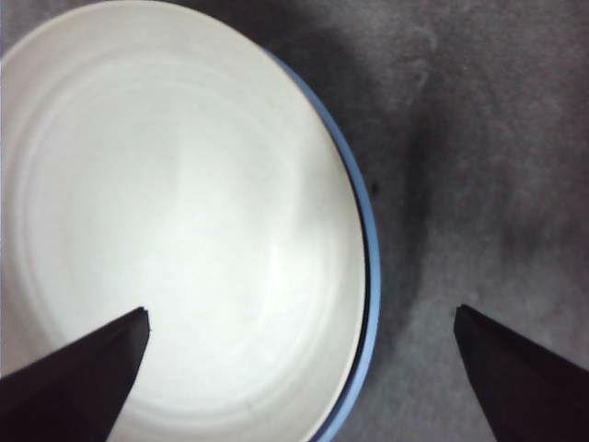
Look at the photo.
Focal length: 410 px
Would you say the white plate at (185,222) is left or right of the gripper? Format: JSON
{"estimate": "left"}
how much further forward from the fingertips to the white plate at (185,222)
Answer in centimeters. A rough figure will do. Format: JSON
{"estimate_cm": 8}
